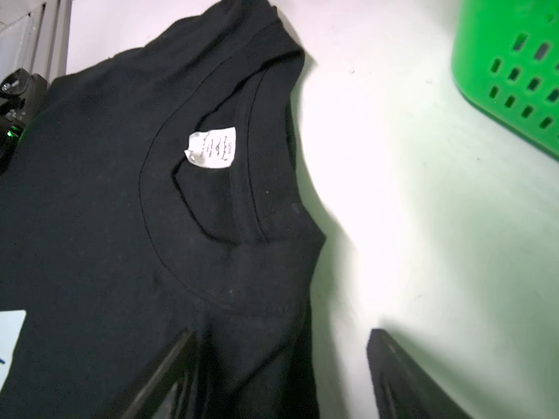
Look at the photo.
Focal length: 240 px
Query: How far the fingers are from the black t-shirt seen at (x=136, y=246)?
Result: From the fingertips, the distance to the black t-shirt comes to 9.4 centimeters.
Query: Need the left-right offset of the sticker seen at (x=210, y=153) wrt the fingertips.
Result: Compared with the fingertips, the sticker seen at (x=210, y=153) sits off to the side by 4.1 centimeters left.
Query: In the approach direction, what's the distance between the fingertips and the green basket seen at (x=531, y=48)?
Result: Moving straight along its axis, the tool tip reaches the level of the green basket after 3.2 centimeters.
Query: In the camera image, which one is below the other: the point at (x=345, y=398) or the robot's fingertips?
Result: The point at (x=345, y=398) appears below the robot's fingertips in the camera image.
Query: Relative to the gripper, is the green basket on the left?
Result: no
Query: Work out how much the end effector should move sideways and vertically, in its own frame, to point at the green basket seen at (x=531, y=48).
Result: To line the gripper up with the green basket seen at (x=531, y=48) in its own frame, it should move 8.6 centimeters right and 9.8 centimeters up.
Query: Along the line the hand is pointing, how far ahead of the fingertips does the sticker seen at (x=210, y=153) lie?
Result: In the gripper's forward direction, the gap from the tips to the sticker seen at (x=210, y=153) measures 7.6 centimeters.
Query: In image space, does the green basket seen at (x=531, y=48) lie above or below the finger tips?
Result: In the picture, the green basket seen at (x=531, y=48) is above the finger tips.
